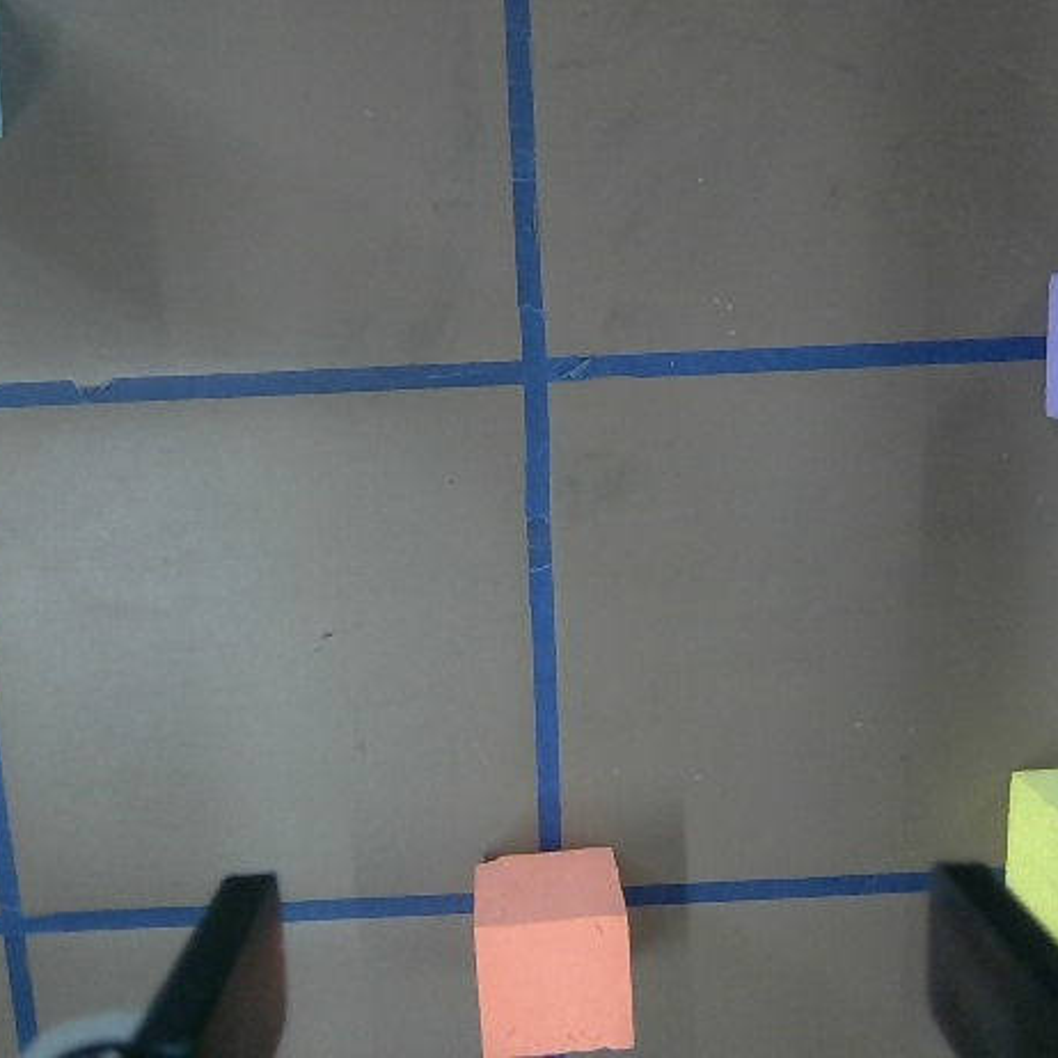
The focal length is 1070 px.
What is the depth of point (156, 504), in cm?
45.0
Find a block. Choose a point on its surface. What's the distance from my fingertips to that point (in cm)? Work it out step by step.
Where the fingertips would meet: pixel (598, 892), depth ≈ 16.0 cm
Block: pixel (553, 953), depth ≈ 42.3 cm
Forward = object depth − fingertip depth = 42.3 − 16.0 = 26.3 cm
Right of the fingertips ≈ 0.1 cm
Down from the fingertips ≈ 11.9 cm
Distance = √(forward² + right² + down²) = √(26.3² + 0.1² + 11.9²) = 28.9 cm
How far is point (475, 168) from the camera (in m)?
0.43
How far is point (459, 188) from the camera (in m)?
0.43
